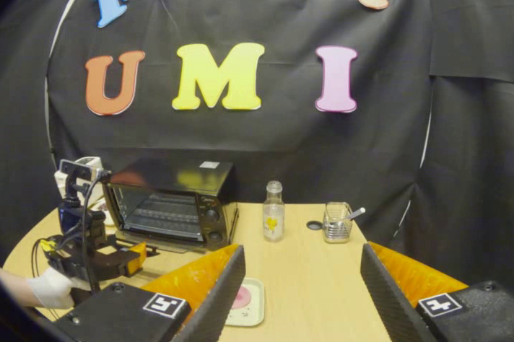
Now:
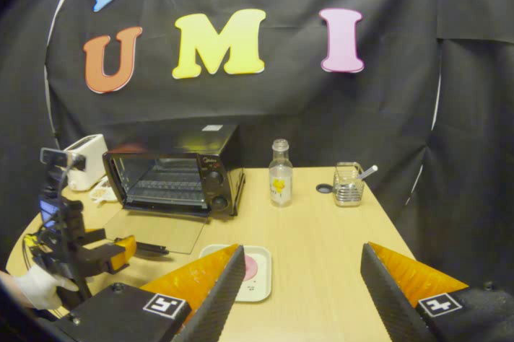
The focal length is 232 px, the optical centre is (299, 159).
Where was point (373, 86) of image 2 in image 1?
[365, 124]
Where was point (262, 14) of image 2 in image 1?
[261, 48]
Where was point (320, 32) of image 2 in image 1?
[315, 71]
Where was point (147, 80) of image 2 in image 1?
[147, 107]
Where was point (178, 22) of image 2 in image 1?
[180, 51]
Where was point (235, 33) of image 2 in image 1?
[234, 68]
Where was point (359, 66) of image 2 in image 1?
[351, 106]
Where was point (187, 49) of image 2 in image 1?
[187, 80]
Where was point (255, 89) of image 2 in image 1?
[251, 126]
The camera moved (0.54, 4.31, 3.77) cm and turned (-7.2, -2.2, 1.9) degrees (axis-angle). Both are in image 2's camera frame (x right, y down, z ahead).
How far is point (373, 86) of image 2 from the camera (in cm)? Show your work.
Match in image 1: (365, 124)
Lens distortion: too large to triangulate
Depth by eye ~ 82.2 cm
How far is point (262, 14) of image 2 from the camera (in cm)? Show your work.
Match in image 1: (261, 48)
Lens distortion: too large to triangulate
Depth by eye ~ 70.2 cm
